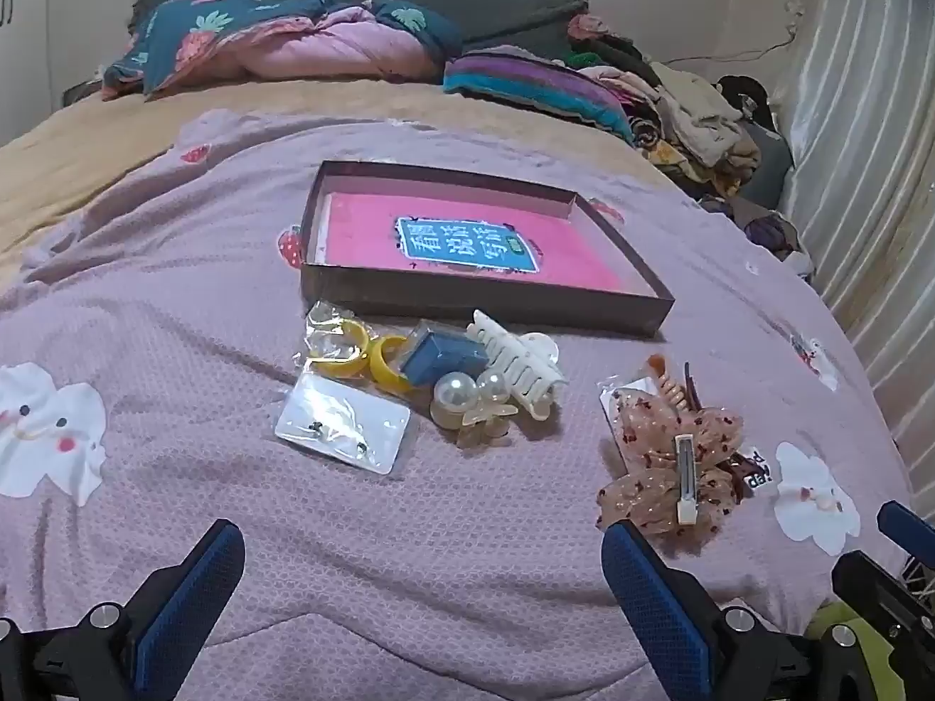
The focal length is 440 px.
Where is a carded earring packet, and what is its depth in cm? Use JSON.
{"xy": [343, 423], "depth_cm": 22.6}
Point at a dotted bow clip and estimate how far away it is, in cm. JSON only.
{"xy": [670, 473], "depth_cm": 20.3}
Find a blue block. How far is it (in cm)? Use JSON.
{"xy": [442, 355], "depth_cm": 23.1}
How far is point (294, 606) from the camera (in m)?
0.17
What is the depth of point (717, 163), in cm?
132.3
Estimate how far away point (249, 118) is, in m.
0.56
